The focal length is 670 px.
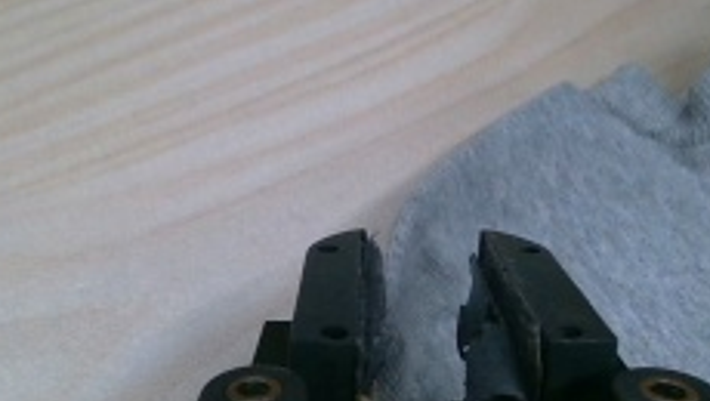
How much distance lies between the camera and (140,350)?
123 mm

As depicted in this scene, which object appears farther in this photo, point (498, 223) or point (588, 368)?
point (498, 223)

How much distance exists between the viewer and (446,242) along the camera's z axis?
133 millimetres

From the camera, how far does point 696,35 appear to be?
196mm

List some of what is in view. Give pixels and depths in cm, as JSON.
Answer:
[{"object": "sock", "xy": [699, 223], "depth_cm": 15.7}]

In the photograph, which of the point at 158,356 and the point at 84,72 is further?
the point at 84,72

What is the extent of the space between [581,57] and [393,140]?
0.208ft

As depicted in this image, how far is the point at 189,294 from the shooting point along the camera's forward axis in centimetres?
13.0

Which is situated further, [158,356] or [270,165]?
[270,165]

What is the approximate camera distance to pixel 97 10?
0.538 ft

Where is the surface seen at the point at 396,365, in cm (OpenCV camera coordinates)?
(0.7, 2.8, 11.2)

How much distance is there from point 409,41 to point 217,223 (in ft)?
0.236

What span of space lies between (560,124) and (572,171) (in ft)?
0.042

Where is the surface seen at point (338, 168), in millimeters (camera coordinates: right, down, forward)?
(-4, -7, 151)

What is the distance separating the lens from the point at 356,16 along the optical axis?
17.7 centimetres

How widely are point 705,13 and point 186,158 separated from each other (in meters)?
0.159

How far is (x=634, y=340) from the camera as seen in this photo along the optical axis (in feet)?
0.442

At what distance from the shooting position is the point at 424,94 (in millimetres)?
167
